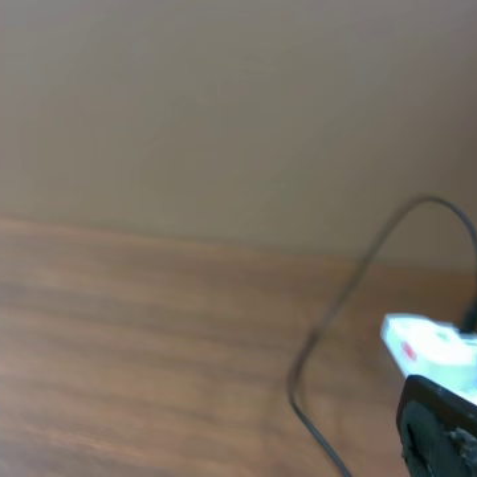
Estimate how far the socket at column 441, row 351 sits to the left or right of the gripper tips. Report lengths in cm. Roughly is fine.
20 cm right
How much further along its pointing direction must the tool tip go to reach the level of the socket at column 441, row 351, in cm? Roughly is fine.
20 cm
